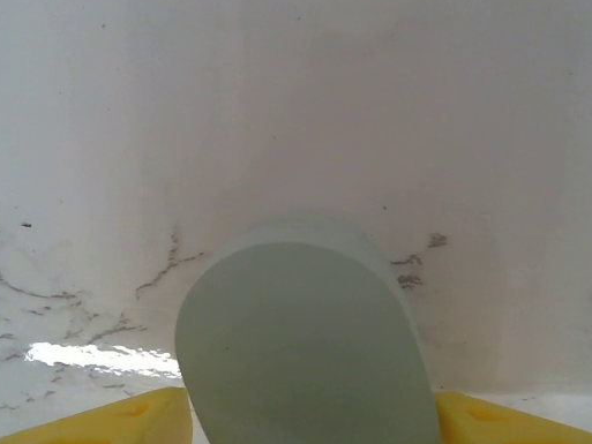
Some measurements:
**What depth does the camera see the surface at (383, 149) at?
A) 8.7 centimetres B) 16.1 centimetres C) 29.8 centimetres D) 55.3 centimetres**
A

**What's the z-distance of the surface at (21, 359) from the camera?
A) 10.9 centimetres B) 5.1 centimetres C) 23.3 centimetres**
A

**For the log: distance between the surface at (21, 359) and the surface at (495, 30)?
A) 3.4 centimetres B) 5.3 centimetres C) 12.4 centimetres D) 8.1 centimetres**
C

